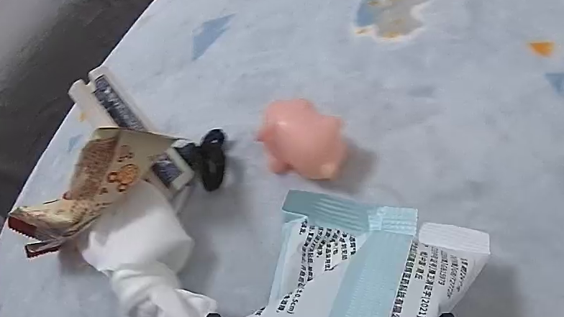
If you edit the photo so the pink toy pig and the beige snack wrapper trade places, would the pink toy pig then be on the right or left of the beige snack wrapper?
Left

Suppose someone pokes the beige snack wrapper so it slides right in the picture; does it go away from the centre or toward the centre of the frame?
Toward the centre

